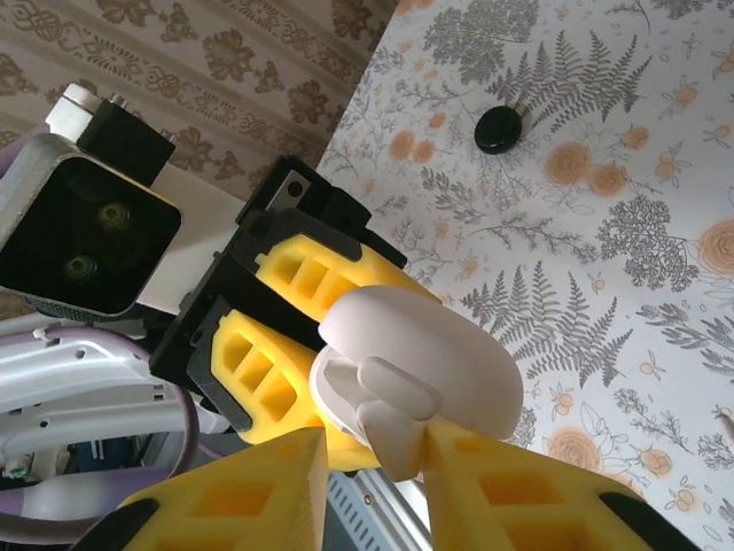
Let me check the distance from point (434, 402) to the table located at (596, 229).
345 mm
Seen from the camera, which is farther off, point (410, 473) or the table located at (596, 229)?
The table located at (596, 229)
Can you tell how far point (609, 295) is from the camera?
362 mm
